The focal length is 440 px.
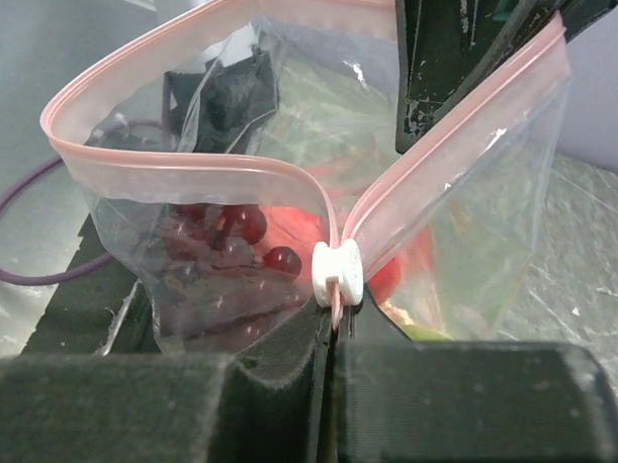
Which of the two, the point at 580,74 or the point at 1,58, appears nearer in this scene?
the point at 1,58

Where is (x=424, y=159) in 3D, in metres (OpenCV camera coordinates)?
(0.030, -0.019, 0.112)

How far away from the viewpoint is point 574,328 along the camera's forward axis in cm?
50.4

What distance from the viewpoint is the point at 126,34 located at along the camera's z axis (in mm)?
590

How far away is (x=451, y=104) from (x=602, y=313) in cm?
54.1

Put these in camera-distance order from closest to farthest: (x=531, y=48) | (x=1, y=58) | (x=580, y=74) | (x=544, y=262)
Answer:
(x=531, y=48)
(x=1, y=58)
(x=544, y=262)
(x=580, y=74)

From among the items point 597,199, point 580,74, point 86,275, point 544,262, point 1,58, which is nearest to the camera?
point 86,275

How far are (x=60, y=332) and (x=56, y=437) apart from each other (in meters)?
0.382

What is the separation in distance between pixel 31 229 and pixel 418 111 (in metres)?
0.385

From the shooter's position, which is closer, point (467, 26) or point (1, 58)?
point (467, 26)

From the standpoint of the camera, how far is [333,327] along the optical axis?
0.100m

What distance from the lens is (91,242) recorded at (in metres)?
0.414

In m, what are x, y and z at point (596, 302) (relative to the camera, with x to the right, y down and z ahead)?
(0.381, 0.095, 0.539)

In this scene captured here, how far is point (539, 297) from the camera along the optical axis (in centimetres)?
51.8

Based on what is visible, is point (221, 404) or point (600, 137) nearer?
point (221, 404)

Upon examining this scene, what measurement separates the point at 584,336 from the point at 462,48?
501mm

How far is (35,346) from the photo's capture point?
1.169 feet

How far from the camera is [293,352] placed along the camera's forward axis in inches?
3.22

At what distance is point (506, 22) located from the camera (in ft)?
0.414

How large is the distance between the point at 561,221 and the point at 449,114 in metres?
0.598

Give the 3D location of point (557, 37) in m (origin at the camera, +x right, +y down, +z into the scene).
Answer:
(0.072, -0.056, 0.119)

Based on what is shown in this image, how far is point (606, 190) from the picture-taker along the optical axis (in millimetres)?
695

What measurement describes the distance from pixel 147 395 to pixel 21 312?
1.308 feet
